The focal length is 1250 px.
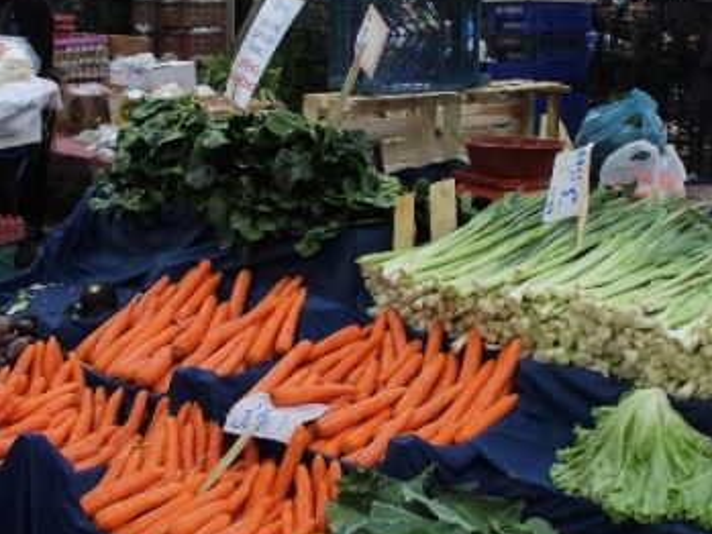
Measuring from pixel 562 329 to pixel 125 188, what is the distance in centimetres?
206

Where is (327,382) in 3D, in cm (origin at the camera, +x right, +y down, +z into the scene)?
(-7, 28, 314)

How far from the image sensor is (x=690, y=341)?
2537 millimetres

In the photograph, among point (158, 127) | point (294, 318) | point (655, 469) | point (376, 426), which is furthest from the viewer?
point (158, 127)

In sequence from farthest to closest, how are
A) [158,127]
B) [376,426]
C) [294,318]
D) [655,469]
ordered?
[158,127], [294,318], [376,426], [655,469]

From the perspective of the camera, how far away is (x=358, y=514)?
249cm

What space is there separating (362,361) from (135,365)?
0.65 meters

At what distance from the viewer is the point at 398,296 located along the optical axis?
321 cm

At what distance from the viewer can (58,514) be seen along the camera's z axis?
2728mm

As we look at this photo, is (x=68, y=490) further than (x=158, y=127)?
No

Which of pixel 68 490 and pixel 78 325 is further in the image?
pixel 78 325

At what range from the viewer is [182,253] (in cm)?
407

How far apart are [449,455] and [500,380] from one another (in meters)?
0.34

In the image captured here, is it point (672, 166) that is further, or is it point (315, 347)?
point (672, 166)

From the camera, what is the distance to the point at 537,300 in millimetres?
2865

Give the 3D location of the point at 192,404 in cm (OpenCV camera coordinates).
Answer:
(-42, 35, 321)

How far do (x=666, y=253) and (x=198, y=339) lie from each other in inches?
51.6

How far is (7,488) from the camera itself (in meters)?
2.91

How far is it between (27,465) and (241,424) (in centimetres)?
50

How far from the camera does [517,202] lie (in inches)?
136

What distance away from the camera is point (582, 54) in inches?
466

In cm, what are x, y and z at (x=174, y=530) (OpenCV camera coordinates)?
(-39, 57, 271)

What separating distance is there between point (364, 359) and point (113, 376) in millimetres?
728
